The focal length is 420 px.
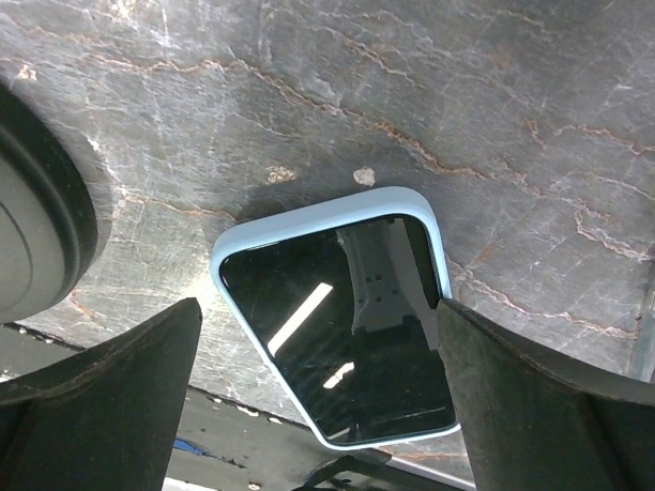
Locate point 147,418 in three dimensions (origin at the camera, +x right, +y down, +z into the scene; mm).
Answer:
(-45, 43, 102)

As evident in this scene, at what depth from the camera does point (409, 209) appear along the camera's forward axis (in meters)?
0.124

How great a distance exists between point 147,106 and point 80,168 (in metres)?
0.034

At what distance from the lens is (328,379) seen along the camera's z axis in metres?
0.182

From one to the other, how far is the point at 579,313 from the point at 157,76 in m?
0.173

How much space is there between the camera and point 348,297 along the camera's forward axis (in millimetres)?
150

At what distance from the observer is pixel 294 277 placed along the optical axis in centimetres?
14.4

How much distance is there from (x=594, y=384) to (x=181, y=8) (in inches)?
4.69

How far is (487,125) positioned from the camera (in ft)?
0.387

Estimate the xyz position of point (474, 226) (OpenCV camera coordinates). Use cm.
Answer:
(4.9, -0.6, 14.1)

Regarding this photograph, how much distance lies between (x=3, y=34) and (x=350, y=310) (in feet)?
0.425

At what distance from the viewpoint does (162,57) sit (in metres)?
0.108

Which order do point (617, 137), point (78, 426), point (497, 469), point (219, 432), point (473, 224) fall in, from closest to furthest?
point (78, 426), point (497, 469), point (617, 137), point (473, 224), point (219, 432)

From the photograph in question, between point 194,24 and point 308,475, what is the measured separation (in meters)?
0.276

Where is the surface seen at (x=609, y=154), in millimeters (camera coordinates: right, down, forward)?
(83, -27, 122)

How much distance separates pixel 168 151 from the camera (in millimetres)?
126

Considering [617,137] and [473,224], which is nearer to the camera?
[617,137]

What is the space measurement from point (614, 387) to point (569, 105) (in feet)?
0.253

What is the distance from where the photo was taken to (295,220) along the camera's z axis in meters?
0.131

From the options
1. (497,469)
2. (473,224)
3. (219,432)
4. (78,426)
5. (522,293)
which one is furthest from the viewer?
(219,432)

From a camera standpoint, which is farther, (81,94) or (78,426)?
(81,94)

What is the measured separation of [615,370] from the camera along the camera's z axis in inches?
7.56
